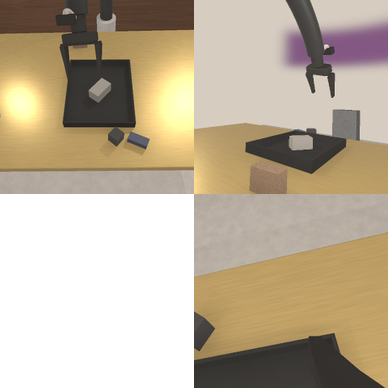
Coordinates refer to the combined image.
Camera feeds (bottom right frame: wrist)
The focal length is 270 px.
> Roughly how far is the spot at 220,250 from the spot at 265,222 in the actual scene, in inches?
12.3 inches
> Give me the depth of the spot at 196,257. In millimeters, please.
1483 millimeters
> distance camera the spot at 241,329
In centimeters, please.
35.0 centimeters
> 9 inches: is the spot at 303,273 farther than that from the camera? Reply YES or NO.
YES
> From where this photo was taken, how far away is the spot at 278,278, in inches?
15.0 inches
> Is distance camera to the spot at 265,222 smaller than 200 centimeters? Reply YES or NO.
YES
